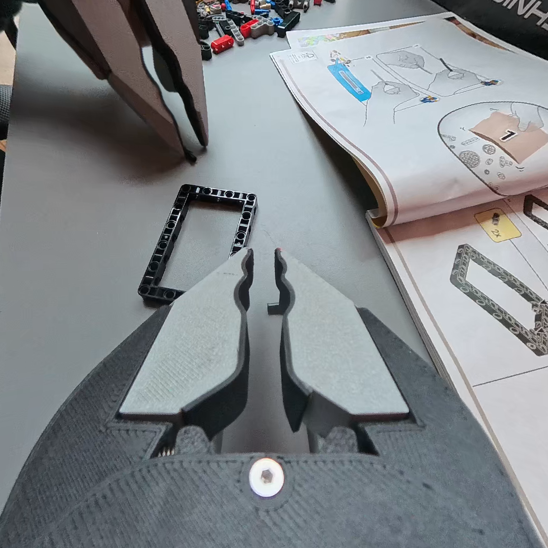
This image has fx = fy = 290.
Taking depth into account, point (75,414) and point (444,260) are 7.7in apart.
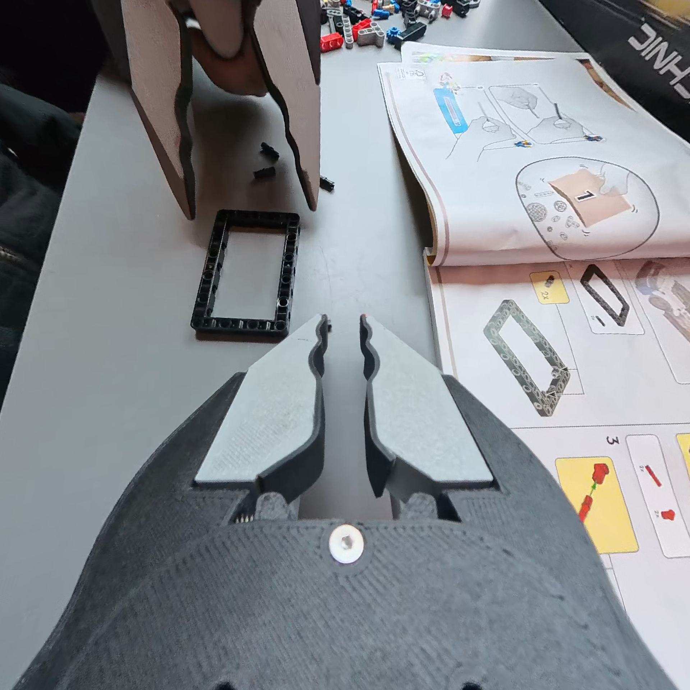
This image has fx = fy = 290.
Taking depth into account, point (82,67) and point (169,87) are 8.8in apart.
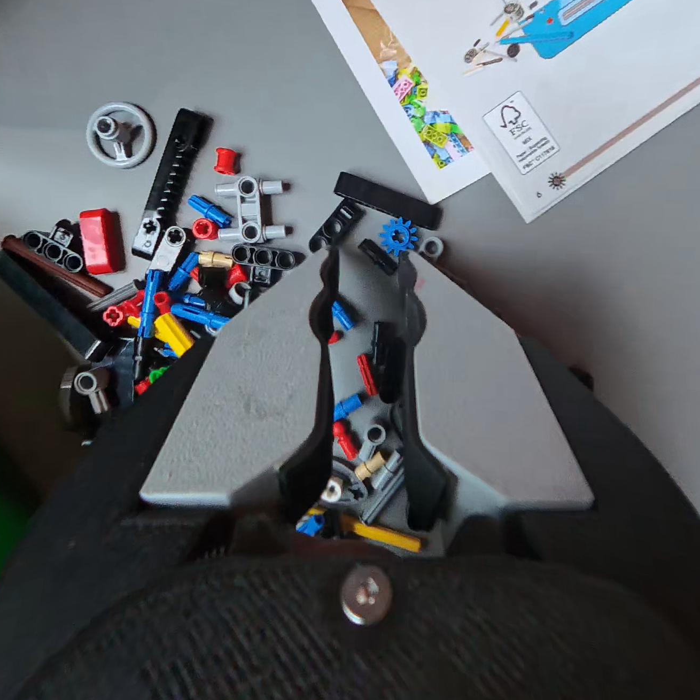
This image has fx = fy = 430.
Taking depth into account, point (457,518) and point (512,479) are 0.5in apart.
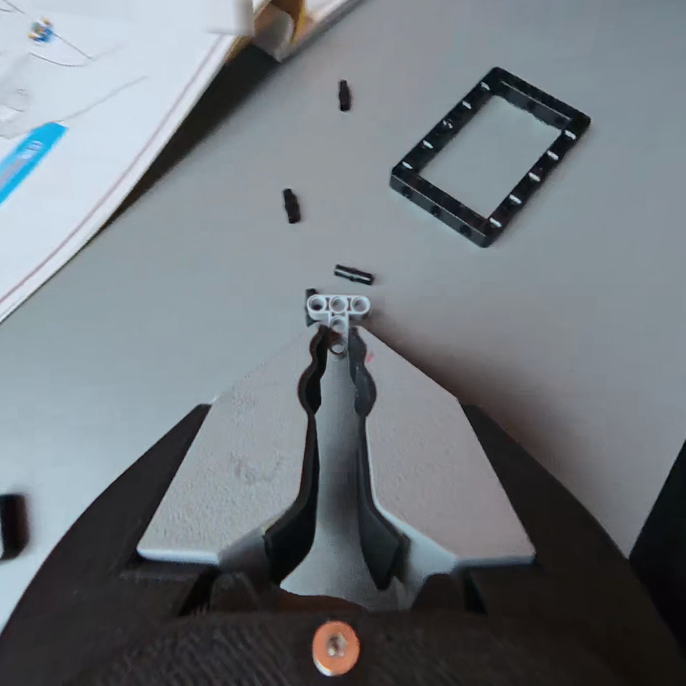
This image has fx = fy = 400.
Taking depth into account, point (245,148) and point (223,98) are 1.4in apart.
